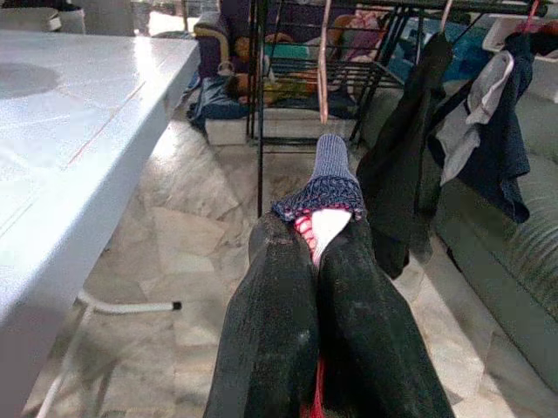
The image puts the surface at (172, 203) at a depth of 1391 millimetres.
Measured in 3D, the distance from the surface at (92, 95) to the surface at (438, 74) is 581 millimetres.
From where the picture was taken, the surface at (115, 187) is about 268 millimetres away.
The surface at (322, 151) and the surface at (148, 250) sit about 1169 millimetres from each other.
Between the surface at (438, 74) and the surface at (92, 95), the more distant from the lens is the surface at (438, 74).
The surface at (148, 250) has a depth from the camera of 1174 millimetres.
